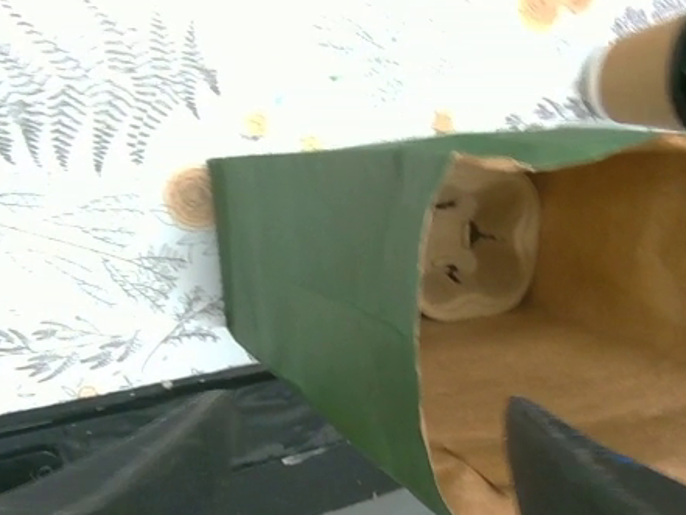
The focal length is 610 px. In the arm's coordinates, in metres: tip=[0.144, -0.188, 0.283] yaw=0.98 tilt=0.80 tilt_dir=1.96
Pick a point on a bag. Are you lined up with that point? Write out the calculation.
Bag: at (638, 282)
Where the gripper would land if lowered straight down: (157, 274)
Offset right in the image ≈ 0.237 m
Offset up in the image ≈ 0.000 m
Image right, in the arm's axes = (cos(yaw), sin(yaw)) = (cos(0.98), sin(0.98)) = (0.557, 0.830)
Image up, in the arm's axes = (-sin(yaw), cos(yaw)) = (-0.830, 0.557)
Move = offset right · image right + offset up · image up = 0.237 · (0.557, 0.830) + 0.000 · (-0.830, 0.557) = (0.132, 0.197) m
Target = tip + move = (0.144, -0.188) + (0.132, 0.197) = (0.276, 0.009) m
Length of the move = √(0.132² + 0.197²) = 0.237 m
Lined up (within 0.02 m)? 0.237 ≥ 0.02, so no
